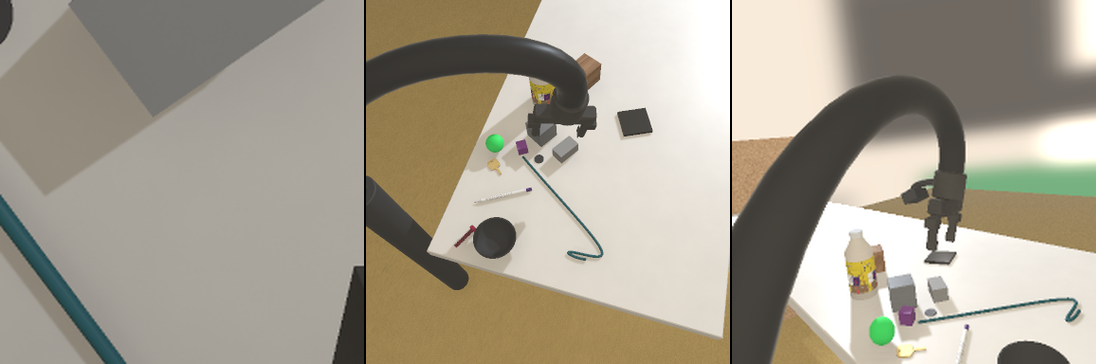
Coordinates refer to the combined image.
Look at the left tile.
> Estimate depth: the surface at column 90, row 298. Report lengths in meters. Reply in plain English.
The distance between the lens and the surface at column 90, row 298 is 0.233 meters.
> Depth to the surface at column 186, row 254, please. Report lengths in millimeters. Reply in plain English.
The surface at column 186, row 254 is at a depth of 224 millimeters.
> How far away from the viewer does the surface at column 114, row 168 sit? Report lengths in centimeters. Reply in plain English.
Measured from the camera, the surface at column 114, row 168 is 21.6 centimeters away.
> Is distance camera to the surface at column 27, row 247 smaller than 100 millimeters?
no
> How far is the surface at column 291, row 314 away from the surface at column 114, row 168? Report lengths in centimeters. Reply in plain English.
Measured in 3D, the distance from the surface at column 291, row 314 to the surface at column 114, row 168 is 6.5 centimeters.
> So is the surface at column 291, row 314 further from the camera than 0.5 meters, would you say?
no
